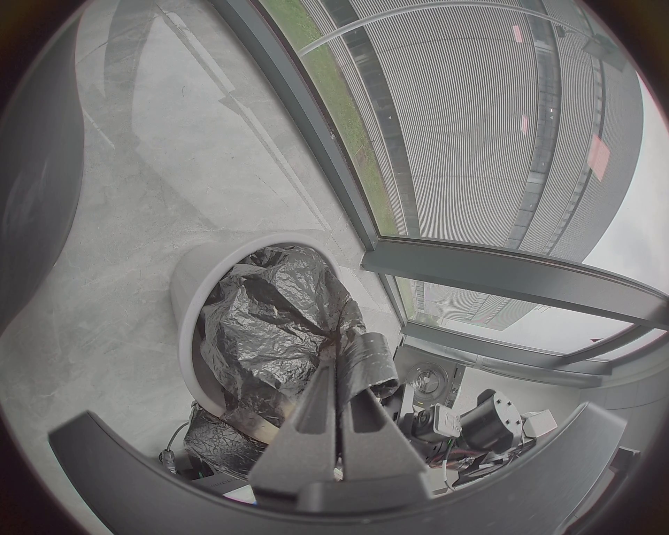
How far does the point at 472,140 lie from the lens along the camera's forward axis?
309 mm

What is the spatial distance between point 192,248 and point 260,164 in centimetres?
21.8

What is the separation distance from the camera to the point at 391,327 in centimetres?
148.2

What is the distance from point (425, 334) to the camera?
1.73m

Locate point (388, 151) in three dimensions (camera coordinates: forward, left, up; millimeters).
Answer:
(446, -152, 333)

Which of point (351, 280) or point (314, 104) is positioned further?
point (351, 280)

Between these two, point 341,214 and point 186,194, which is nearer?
point 186,194

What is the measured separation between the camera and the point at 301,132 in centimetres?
38.9

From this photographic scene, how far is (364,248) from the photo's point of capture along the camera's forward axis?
2.530 ft

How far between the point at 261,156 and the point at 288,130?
0.11 meters

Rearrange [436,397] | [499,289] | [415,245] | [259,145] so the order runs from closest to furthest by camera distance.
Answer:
1. [259,145]
2. [499,289]
3. [415,245]
4. [436,397]

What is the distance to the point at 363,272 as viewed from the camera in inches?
32.14

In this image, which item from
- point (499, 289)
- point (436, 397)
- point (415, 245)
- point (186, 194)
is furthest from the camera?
point (436, 397)

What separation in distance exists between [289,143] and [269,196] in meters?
0.14

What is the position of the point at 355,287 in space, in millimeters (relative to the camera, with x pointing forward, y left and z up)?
(789, -92, -85)

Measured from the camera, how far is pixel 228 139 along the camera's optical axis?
0.875ft

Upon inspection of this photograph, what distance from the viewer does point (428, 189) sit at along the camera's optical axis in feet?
1.65

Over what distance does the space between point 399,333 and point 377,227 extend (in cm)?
152.9

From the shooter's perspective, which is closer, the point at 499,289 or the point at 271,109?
the point at 271,109

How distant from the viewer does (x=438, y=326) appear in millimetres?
1656

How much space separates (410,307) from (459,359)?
2.828ft

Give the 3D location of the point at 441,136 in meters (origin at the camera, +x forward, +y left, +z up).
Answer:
(0.343, -0.265, 0.327)

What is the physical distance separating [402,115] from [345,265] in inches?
20.15
